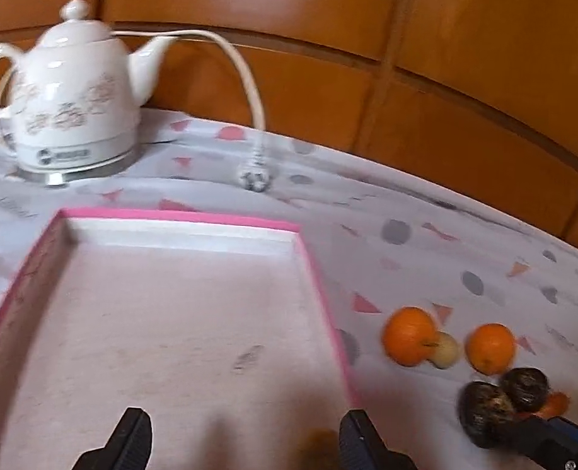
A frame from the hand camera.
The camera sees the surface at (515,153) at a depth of 50.0 centimetres.
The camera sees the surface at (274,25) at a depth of 44.5 centimetres.
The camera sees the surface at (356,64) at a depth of 47.2 centimetres.
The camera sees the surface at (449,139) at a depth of 50.5 centimetres.
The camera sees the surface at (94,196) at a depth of 31.9 centimetres.
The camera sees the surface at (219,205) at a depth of 33.8 centimetres.
